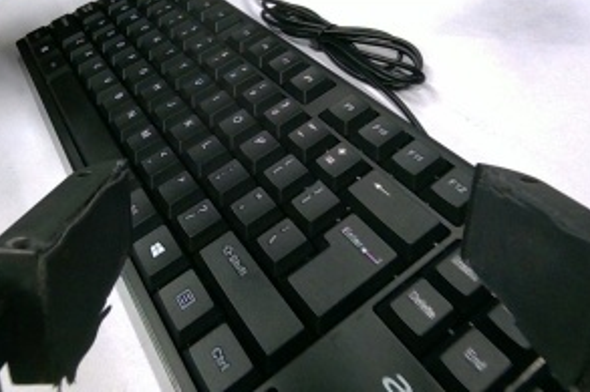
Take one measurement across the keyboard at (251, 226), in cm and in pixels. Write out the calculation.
Actual size ≈ 12.8 cm
Opposite edges: (128, 284), (435, 142)
Apparent size = √((435 − 128)² + (284 − 142)²) = 338 px
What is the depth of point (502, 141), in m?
0.186
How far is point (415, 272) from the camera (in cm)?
14.0
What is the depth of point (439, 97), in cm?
21.3
